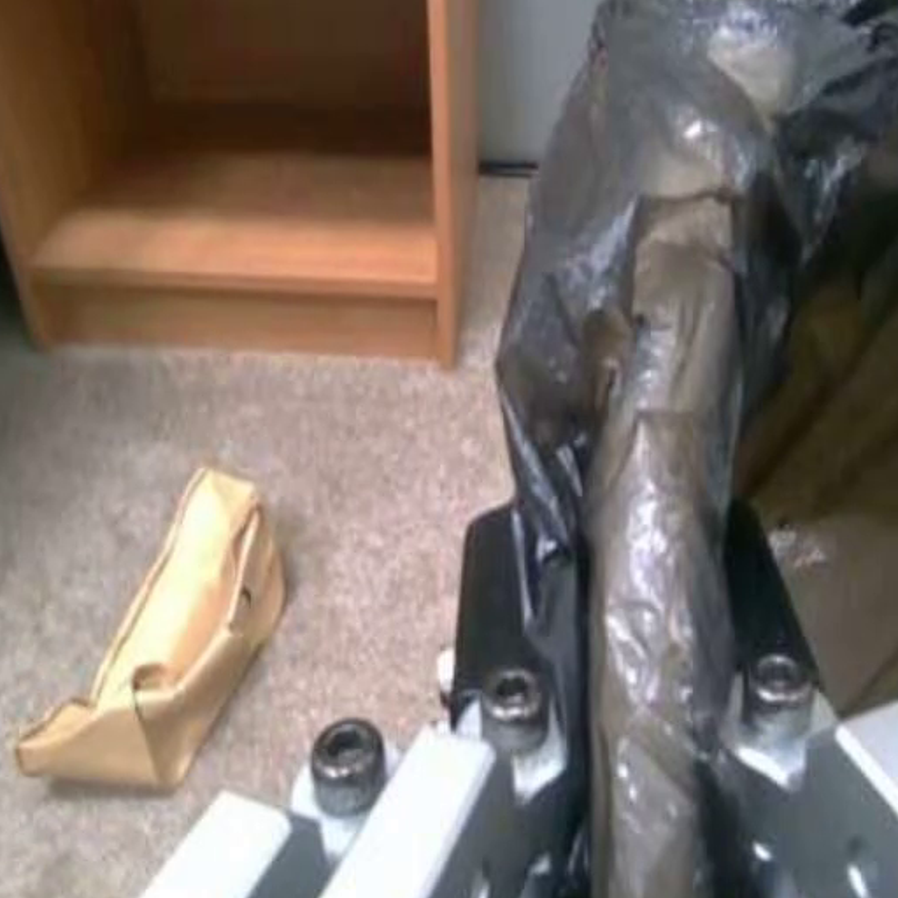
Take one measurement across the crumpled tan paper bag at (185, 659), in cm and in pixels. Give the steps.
Actual span: about 7.7 cm
Opposite edges: (123, 619), (234, 692)
Span in the image = sqrt((234 - 123)^2 + (692 - 619)^2) = 133 px
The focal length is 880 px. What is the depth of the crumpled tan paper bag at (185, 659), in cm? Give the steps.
Distance from the camera = focal length * actual span / span in the image = 880 * 7.7 / 133 = 50.9 cm
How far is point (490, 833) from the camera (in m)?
0.088
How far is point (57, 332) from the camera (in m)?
0.797
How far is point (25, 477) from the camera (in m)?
0.674
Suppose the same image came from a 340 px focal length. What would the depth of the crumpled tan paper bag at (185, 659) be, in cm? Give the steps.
Distance from the camera = focal length * actual span / span in the image = 340 * 7.7 / 133 = 19.7 cm
